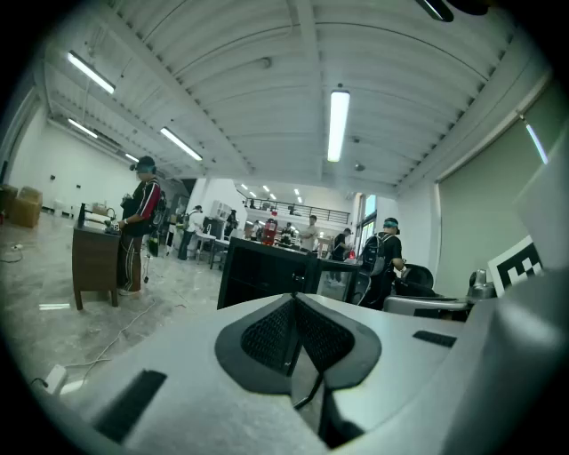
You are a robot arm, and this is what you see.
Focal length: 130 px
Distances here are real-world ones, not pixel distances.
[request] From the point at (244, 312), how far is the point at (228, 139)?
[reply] ~325 cm
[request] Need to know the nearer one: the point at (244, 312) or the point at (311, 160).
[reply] the point at (244, 312)
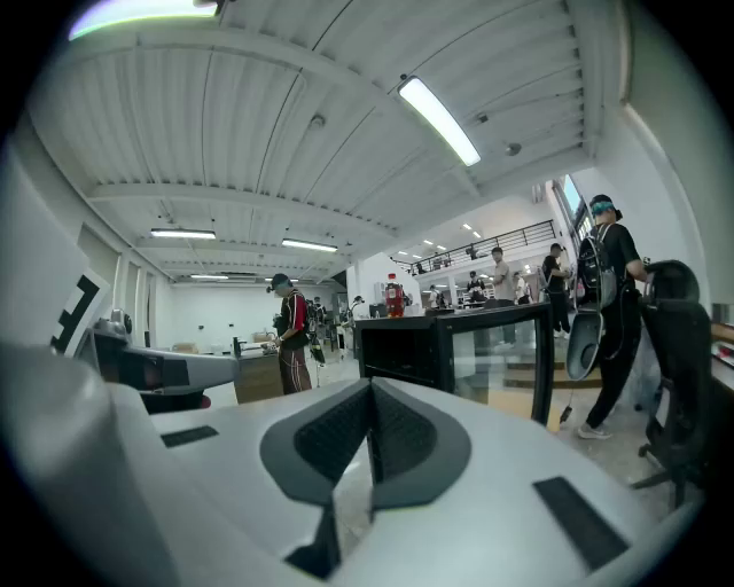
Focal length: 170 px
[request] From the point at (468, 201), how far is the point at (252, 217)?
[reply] ~372 cm
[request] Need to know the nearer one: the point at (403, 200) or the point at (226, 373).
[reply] the point at (226, 373)
